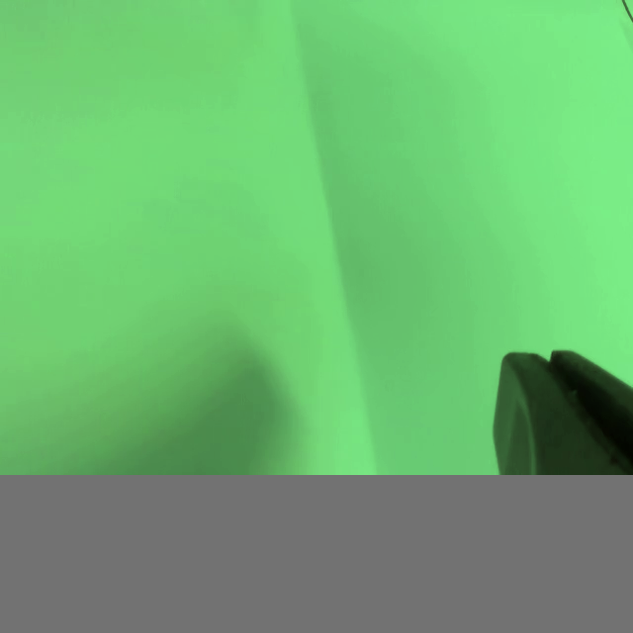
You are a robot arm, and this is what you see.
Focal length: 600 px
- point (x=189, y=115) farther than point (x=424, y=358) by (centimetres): 4.1
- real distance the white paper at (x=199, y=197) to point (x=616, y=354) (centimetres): 20.8
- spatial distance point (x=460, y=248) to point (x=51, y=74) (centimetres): 21.2
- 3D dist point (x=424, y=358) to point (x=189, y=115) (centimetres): 16.2
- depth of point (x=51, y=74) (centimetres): 28.7
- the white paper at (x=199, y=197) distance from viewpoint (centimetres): 27.4
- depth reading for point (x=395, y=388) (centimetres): 24.9
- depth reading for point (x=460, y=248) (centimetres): 28.8
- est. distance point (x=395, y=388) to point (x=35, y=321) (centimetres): 14.5
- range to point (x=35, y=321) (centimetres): 23.0
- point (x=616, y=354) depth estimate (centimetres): 28.2
